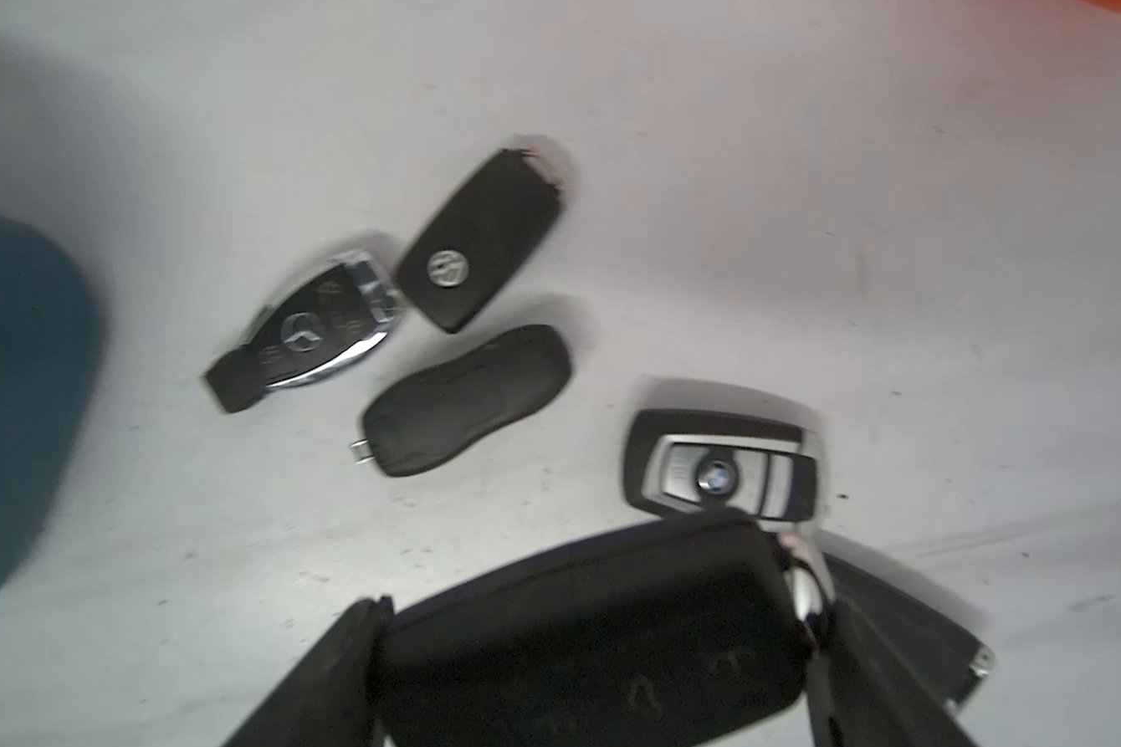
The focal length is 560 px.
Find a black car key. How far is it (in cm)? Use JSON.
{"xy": [581, 661], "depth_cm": 7.4}
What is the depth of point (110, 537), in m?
0.210
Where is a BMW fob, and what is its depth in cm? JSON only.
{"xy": [726, 475], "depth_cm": 19.7}
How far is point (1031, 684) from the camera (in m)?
0.215
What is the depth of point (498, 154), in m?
0.203
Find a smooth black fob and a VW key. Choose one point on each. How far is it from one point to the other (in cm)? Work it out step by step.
Smooth black fob: pixel (468, 400), depth ≈ 19.4 cm
VW key: pixel (479, 253), depth ≈ 20.0 cm
Difference in the image plane ≈ 4.8 cm
Depth difference = 20.0 − 19.4 = 0.6 cm
Total distance = √(difference in the image plane² + depth difference²) = √(4.8² + 0.6²) = 4.8 cm
